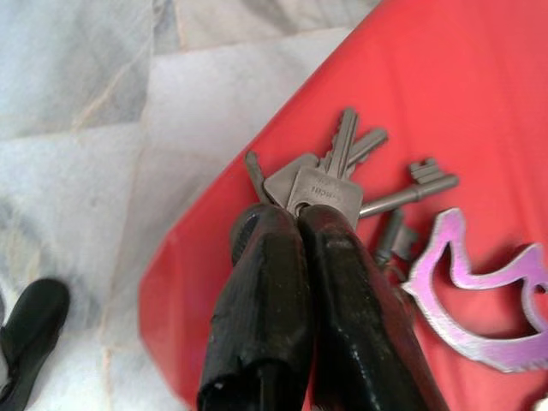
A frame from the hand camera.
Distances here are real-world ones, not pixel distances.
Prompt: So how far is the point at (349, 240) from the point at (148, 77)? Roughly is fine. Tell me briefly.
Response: Straight line: 62 cm.

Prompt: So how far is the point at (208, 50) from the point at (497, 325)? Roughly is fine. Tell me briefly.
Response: Straight line: 63 cm.

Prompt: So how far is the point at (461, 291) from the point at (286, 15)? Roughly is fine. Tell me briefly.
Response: Straight line: 67 cm.

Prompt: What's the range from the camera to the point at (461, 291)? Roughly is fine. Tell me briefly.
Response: That's 12 cm.

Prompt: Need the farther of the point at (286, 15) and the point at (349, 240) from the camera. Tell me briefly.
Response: The point at (286, 15) is the farther one.

